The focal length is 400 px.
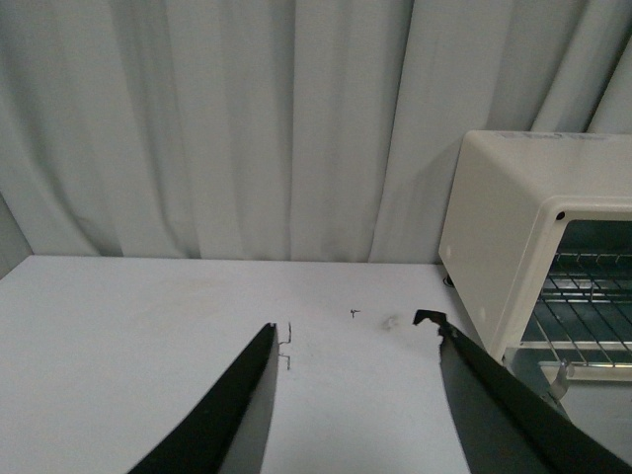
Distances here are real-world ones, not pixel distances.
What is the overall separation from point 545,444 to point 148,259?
571 mm

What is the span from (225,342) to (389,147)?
0.29 m

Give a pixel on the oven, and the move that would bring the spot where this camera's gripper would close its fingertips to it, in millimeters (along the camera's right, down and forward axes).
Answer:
(513,227), offset (167, -35, 247)

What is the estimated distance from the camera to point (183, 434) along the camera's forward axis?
0.06 meters

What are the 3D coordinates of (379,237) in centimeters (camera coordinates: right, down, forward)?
(8.6, -0.7, 53.4)

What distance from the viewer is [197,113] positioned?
0.43 metres

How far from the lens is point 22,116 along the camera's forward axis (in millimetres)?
444

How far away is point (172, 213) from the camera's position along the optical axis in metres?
0.52

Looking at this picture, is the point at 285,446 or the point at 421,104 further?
the point at 421,104

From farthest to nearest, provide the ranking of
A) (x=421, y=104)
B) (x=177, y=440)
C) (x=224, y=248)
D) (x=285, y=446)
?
(x=224, y=248), (x=421, y=104), (x=285, y=446), (x=177, y=440)

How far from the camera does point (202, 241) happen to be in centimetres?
53.9

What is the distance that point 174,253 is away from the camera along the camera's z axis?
557 millimetres

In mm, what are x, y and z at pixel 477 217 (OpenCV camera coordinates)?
(174, -27, 423)

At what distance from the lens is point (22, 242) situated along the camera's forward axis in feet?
1.79

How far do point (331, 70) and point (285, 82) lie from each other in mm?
51

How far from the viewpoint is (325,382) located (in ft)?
1.28

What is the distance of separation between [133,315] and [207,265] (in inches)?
4.85

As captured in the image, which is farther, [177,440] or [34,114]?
[34,114]
